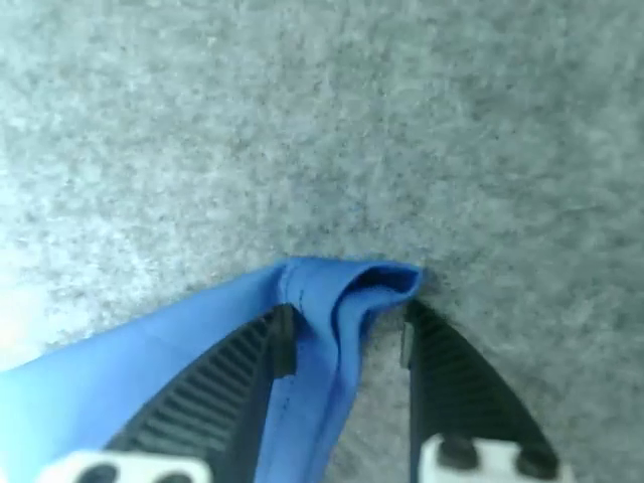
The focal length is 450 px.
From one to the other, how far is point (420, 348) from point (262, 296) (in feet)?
0.138

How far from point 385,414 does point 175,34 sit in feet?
0.374

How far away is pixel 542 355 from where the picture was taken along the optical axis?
0.123m

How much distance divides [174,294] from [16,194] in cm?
4.8

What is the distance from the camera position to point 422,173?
11.2 cm

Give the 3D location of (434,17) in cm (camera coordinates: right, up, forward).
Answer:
(2.6, 5.1, 10.3)

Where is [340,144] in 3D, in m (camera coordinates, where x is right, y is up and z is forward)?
(0.005, 0.024, 0.112)

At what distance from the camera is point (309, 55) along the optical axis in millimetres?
107

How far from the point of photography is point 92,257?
0.407 ft

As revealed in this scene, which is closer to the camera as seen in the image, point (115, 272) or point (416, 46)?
point (416, 46)

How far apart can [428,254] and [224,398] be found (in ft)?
0.199

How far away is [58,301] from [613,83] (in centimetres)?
15.2

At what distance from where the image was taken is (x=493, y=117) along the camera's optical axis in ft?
0.353

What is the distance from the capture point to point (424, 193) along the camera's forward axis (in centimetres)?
11.4

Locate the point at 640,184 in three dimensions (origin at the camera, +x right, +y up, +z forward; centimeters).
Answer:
(7.8, 1.4, 11.0)

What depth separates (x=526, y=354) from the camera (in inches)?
4.86

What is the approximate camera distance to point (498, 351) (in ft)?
0.405

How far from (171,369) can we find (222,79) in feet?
0.245

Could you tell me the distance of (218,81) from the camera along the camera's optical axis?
110mm
